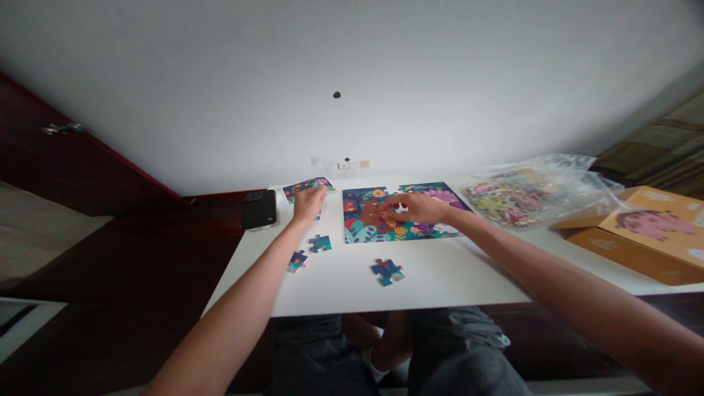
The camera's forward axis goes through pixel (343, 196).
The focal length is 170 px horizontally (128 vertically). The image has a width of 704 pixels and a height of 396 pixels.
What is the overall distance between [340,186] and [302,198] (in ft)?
3.901

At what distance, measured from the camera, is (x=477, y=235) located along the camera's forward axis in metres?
0.294

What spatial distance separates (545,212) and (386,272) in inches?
14.21

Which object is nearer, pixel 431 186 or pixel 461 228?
pixel 461 228

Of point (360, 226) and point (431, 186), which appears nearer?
point (360, 226)

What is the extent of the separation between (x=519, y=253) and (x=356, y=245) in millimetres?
262

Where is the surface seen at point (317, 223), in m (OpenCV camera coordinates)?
(-0.065, 0.089, 0.429)

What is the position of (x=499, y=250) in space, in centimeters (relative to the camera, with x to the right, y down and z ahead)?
(25.2, 11.4, 27.3)

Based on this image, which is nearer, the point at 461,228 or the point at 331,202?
the point at 461,228

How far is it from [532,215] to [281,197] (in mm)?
619

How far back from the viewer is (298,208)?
1.186 ft

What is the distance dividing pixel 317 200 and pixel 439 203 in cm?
24.4

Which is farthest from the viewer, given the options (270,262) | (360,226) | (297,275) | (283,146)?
(283,146)

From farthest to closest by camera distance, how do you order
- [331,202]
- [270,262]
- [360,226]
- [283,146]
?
[283,146] > [331,202] > [360,226] > [270,262]

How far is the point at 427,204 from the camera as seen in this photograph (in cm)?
33.3

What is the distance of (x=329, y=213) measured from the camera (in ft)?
1.486

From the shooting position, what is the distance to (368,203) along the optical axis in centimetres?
46.5

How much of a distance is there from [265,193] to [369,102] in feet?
3.774

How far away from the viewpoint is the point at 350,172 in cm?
144.6

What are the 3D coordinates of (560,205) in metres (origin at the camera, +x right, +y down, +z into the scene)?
(0.430, 0.021, 0.334)

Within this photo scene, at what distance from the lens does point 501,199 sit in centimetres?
39.7

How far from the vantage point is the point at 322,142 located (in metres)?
1.312

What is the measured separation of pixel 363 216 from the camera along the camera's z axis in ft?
1.416
